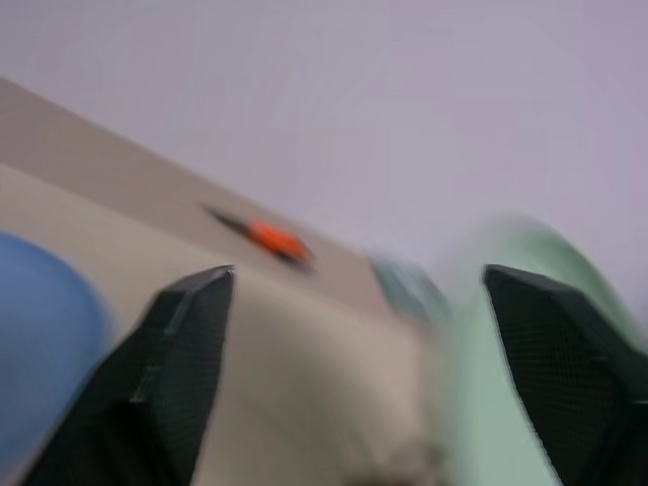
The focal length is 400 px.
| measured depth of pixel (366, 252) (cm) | 78.0 |
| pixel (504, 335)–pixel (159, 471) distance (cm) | 7.6 |
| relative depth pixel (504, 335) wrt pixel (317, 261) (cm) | -54.5 |
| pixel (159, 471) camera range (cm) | 6.4 |
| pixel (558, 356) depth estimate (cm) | 7.2 |
